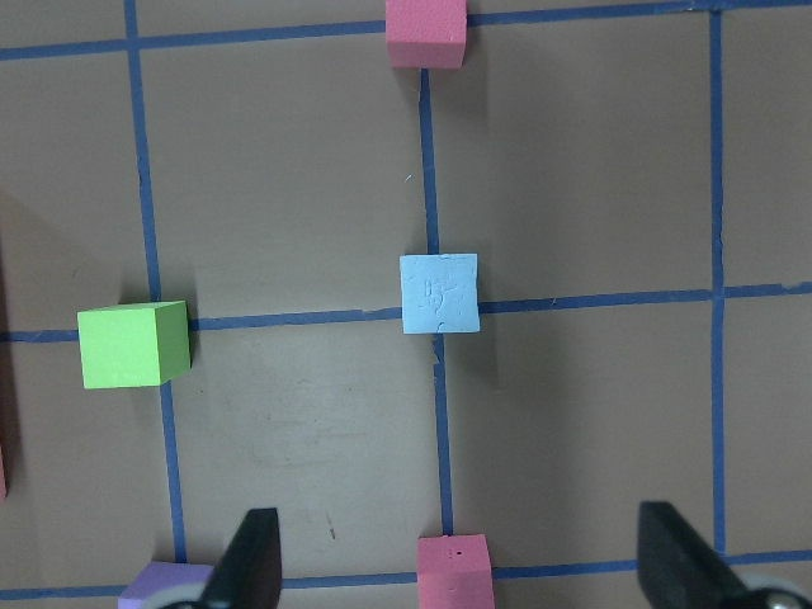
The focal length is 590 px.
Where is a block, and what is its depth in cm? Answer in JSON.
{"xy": [133, 345], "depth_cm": 44.9}
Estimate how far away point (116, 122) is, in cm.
49.3
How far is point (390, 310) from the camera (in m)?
0.504
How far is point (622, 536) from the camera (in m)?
0.519
